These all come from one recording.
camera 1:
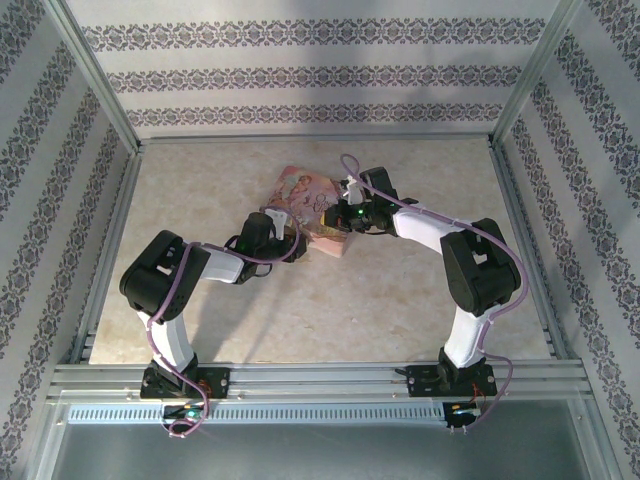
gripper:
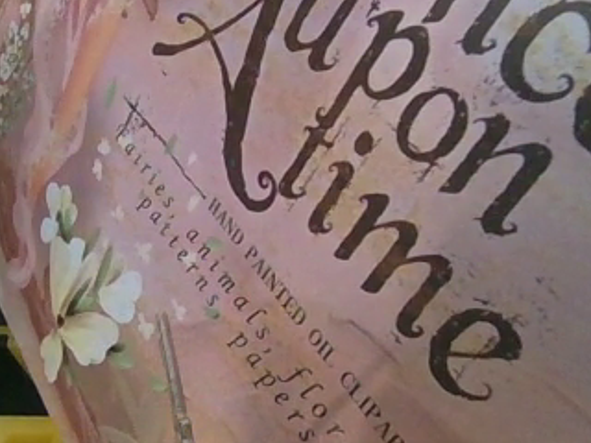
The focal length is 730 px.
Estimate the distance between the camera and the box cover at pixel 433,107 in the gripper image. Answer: 0.080 m.
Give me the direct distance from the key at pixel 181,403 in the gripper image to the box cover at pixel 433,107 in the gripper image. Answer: Looks like 0.057 m.
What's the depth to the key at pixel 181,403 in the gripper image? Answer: I'd estimate 0.107 m.
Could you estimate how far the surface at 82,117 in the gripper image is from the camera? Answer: Estimated at 0.125 m.
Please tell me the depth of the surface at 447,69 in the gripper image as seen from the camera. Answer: It's about 0.079 m away.
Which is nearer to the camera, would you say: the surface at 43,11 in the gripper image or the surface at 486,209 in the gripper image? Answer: The surface at 486,209 in the gripper image sits closer.
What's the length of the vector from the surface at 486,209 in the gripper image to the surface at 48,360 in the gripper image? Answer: They're about 0.092 m apart.
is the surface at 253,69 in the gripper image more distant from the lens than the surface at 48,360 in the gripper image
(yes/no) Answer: No.
